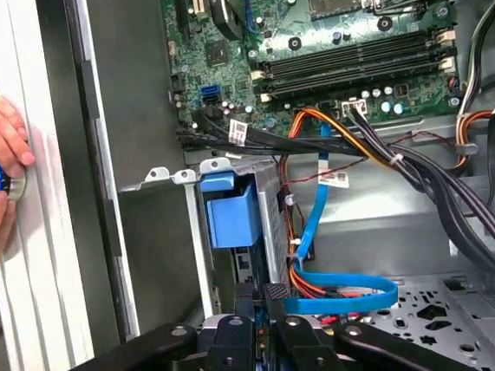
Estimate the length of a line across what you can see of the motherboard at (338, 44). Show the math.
Actual span: about 24.5 cm
Endpoints: (167, 44), (454, 44)
Span in pixels = 454 - 167 = 287 px
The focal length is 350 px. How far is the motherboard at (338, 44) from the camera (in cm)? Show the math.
Distance from the camera = focal length * actual span / span in pixels = 350 * 24.5 / 287 = 29.9 cm
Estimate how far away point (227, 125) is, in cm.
32.2
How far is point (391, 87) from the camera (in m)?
0.281
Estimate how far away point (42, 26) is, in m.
0.183
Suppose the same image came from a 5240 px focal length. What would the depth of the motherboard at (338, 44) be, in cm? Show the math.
Distance from the camera = focal length * actual span / span in pixels = 5240 * 24.5 / 287 = 447.3 cm
